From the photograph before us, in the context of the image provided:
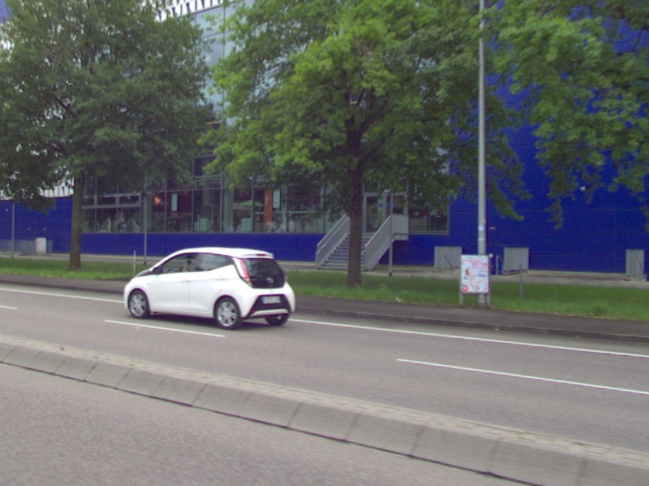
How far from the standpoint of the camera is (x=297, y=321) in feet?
39.9

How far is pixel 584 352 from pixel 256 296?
16.6 feet

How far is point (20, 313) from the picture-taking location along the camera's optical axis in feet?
44.1

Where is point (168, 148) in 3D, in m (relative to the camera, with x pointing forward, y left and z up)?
(29.60, 6.87, 4.07)

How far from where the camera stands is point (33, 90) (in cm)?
2859

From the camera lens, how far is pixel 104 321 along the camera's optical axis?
12603 mm

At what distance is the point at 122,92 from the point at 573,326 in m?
20.4

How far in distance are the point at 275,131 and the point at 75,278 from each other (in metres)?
10.8

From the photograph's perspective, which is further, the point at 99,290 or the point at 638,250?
the point at 638,250

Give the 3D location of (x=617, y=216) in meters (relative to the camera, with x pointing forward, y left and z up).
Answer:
(32.80, -12.68, 1.17)

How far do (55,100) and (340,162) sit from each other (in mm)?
14082

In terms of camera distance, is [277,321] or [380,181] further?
[380,181]

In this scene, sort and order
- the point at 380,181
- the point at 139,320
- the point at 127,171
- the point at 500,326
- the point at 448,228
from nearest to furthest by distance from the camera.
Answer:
the point at 139,320 → the point at 500,326 → the point at 380,181 → the point at 127,171 → the point at 448,228

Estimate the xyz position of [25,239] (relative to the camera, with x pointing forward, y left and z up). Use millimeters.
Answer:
(57417, 26452, 258)

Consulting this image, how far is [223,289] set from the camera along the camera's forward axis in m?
12.0

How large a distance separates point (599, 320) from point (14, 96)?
2834 centimetres

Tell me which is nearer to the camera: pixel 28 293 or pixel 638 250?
pixel 28 293

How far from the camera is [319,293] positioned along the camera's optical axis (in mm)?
12298

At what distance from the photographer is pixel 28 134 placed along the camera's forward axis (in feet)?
94.0

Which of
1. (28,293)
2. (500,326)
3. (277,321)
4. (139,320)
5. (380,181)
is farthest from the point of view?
(380,181)

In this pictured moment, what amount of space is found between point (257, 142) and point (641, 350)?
43.8 feet

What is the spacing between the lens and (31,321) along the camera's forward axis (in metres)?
11.9

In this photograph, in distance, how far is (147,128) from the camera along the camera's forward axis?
110ft
